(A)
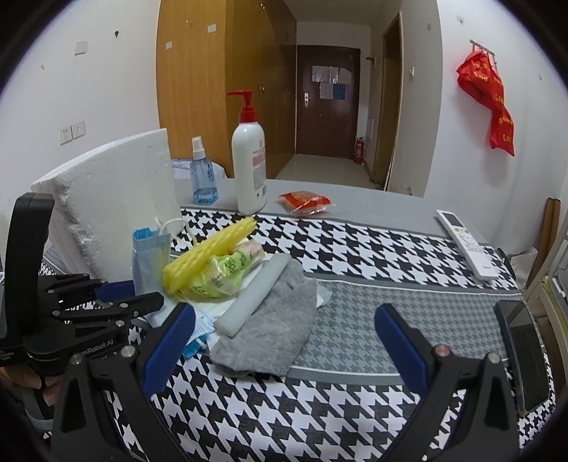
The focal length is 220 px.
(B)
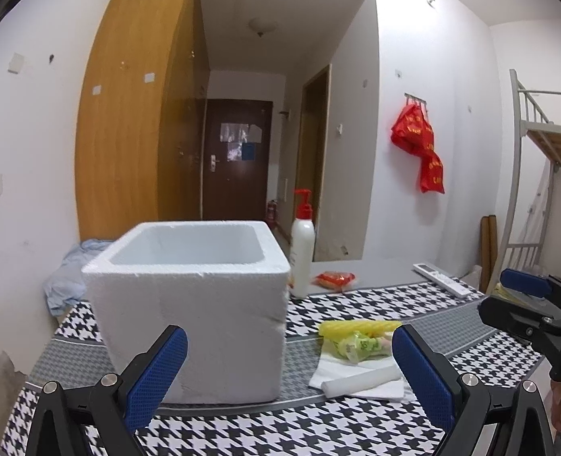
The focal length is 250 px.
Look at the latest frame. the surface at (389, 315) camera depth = 0.40 m
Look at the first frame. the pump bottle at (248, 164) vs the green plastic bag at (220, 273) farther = The pump bottle
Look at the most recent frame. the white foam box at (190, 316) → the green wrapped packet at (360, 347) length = 0.22 m
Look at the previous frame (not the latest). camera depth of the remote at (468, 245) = 0.25 m
